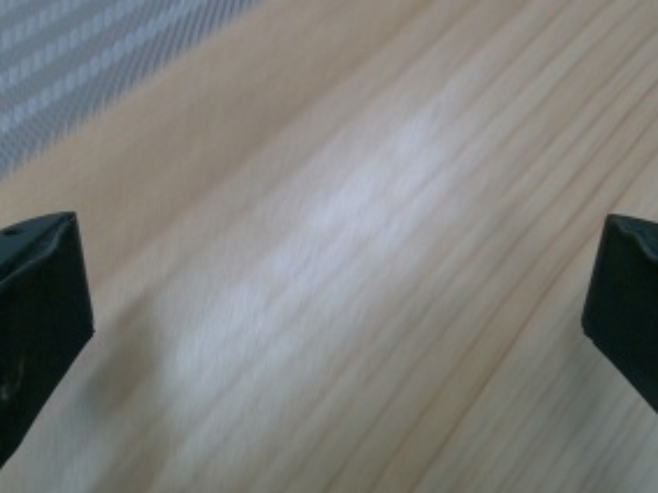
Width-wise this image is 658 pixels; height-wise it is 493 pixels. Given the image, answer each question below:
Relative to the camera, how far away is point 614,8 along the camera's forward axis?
15.5 cm

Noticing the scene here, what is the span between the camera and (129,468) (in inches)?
3.84

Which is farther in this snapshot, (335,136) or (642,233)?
(335,136)

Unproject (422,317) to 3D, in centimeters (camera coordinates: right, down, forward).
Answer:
(2.0, 1.6, 11.3)

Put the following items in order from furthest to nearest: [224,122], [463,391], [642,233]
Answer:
[224,122] → [463,391] → [642,233]

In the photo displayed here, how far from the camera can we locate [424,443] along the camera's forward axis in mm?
103

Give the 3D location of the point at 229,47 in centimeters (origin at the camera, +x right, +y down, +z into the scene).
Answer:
(-2.8, -5.6, 14.1)

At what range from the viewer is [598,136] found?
136 millimetres

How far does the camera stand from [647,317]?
79 millimetres

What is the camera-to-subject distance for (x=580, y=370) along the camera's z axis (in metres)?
0.11

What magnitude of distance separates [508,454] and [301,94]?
0.326 ft

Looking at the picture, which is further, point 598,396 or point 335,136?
point 335,136

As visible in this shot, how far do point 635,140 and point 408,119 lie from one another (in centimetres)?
6.0

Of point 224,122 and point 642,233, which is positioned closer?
point 642,233

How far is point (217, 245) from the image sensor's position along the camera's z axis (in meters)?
0.12

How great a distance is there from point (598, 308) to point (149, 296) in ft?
0.29

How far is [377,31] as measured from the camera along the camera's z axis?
14.6cm

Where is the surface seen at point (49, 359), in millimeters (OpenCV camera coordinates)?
(-43, 17, 75)

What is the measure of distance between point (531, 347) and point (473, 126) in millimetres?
58

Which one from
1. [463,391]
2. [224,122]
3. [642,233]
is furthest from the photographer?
[224,122]

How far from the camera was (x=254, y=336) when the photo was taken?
110mm

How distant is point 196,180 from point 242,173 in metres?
0.01

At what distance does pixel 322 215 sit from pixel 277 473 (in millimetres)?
57
